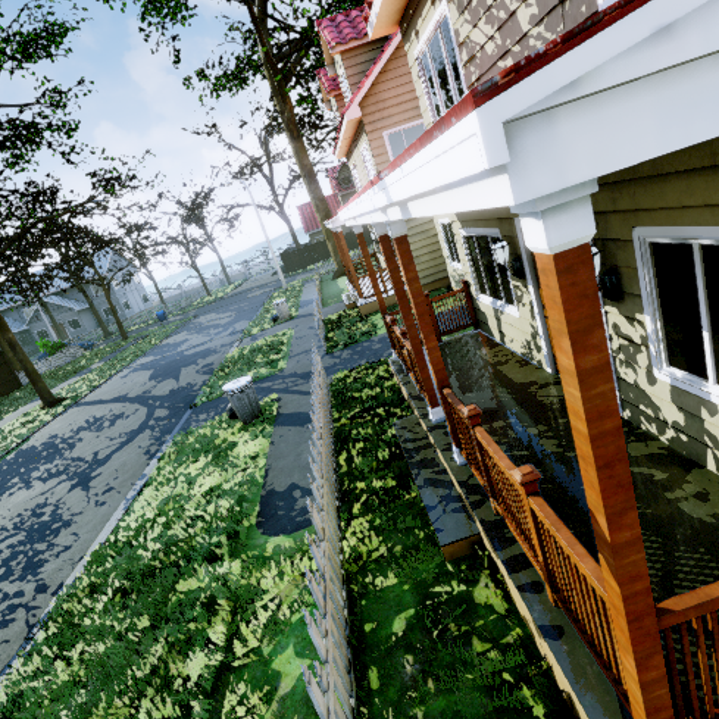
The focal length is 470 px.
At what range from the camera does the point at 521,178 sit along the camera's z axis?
4.37ft

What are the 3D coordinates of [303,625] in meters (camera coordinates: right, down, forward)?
(-0.52, 2.47, 4.38)

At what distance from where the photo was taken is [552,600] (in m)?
3.26

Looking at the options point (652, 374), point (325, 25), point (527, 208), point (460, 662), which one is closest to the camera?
point (527, 208)

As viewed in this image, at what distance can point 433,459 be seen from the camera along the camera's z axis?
595cm

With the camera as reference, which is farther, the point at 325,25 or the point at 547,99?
the point at 325,25

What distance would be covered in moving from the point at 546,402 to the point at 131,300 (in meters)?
67.1

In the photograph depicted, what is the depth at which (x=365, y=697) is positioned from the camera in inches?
139

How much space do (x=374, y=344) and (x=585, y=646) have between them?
1010cm

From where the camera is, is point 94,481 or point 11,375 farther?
point 11,375

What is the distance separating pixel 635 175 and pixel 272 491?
239 inches

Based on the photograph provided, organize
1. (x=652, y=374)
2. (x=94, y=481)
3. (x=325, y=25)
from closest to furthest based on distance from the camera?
(x=652, y=374)
(x=94, y=481)
(x=325, y=25)

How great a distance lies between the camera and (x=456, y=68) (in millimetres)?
6533

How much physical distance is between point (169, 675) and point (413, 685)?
2.33 m

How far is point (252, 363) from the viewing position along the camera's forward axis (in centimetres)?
1517

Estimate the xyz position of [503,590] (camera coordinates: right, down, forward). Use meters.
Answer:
(1.20, 1.92, 3.90)

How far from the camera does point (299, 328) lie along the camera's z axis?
18871 millimetres

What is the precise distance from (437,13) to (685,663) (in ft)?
24.5

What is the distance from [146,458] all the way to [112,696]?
6.96 m

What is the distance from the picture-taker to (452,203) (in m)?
1.93

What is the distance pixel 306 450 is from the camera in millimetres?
8098

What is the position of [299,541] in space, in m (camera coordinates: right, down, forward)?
(-0.71, 2.16, 5.61)

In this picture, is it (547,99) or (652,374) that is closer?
(547,99)
